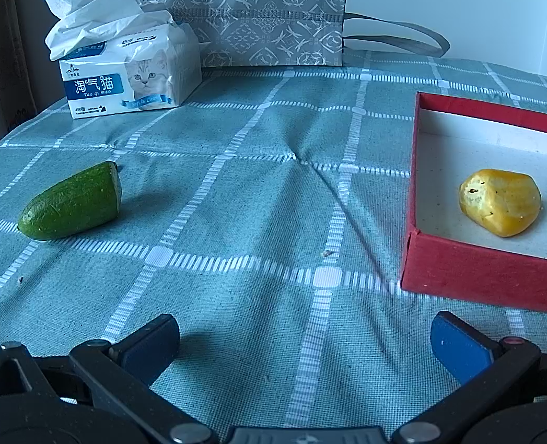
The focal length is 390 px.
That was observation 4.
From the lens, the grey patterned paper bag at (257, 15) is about 16.8 in away.
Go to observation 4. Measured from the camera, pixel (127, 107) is 14.6 in away.
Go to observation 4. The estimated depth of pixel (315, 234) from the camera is 8.1 in.
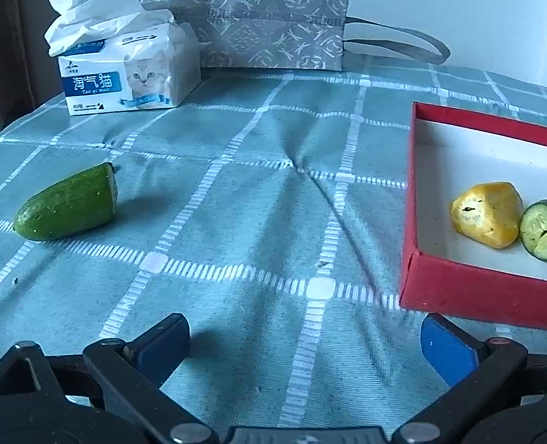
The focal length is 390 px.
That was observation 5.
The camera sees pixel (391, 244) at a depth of 8.1 in.
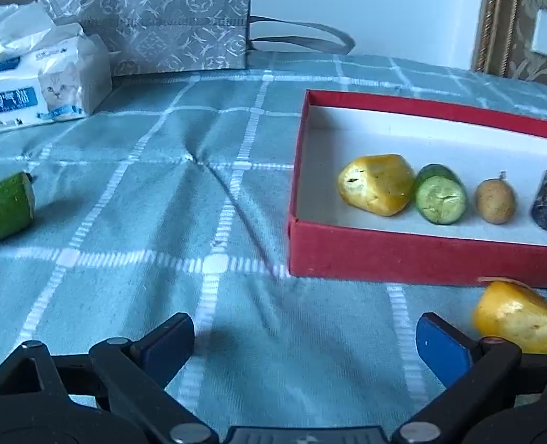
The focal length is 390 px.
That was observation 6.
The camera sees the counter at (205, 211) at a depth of 9.2 in.
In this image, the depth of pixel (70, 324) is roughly 6.4 in.
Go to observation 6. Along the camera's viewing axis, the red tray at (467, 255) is 6.6 in out.
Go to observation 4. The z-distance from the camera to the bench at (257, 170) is 10.3 in.
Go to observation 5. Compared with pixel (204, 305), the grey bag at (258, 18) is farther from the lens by 9.9 in.
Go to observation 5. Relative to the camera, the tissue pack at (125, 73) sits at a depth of 13.5 in.
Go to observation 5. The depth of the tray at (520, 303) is 5.6 in.
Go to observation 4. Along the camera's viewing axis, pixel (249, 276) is 7.2 in out.
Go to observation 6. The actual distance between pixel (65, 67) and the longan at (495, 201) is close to 15.1 in.
